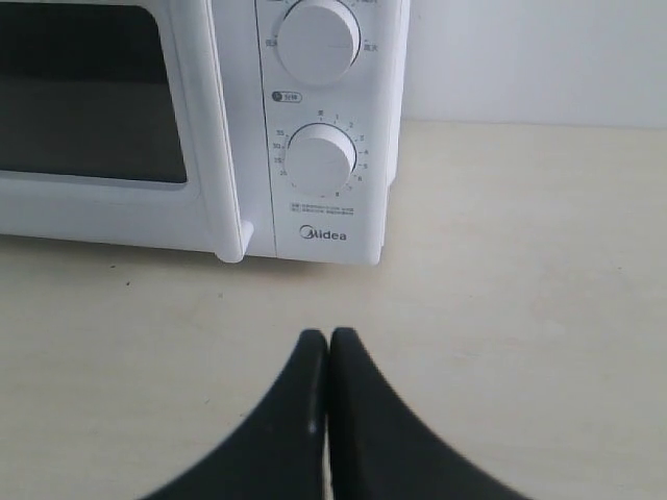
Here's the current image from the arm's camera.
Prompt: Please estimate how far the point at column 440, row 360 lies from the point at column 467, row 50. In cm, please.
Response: ~41.0 cm

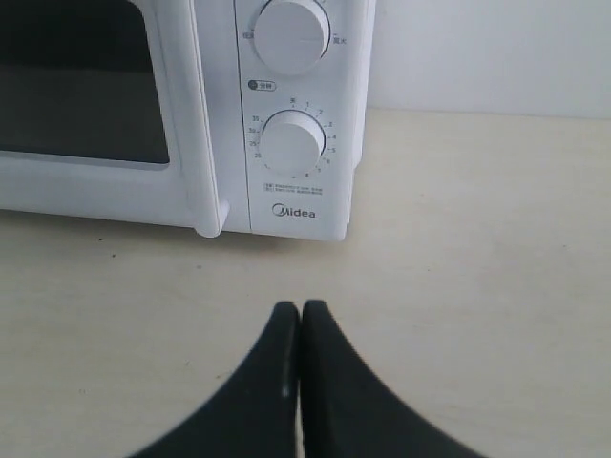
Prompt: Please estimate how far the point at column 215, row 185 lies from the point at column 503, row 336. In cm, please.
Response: ~23.1 cm

